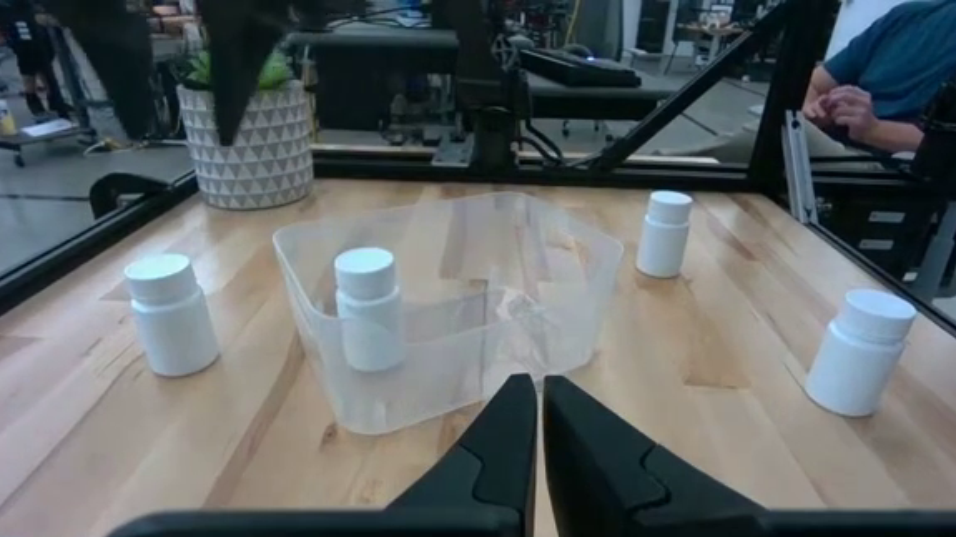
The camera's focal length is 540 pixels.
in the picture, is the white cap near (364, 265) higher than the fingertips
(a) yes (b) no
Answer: (a) yes
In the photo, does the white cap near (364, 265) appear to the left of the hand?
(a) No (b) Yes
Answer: (b) Yes
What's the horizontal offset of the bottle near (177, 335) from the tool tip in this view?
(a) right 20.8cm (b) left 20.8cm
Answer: (b) left 20.8cm
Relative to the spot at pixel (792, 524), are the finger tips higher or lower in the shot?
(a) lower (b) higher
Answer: (b) higher
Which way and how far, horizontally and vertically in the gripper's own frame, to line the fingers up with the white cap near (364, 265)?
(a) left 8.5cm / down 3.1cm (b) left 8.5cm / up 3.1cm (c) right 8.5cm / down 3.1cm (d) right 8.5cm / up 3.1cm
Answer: (a) left 8.5cm / down 3.1cm
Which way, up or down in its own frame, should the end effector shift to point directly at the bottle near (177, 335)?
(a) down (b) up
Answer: (a) down
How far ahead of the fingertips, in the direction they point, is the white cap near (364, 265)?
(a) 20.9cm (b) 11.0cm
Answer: (a) 20.9cm
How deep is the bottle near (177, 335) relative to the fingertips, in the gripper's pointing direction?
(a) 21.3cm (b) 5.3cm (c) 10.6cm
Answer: (a) 21.3cm
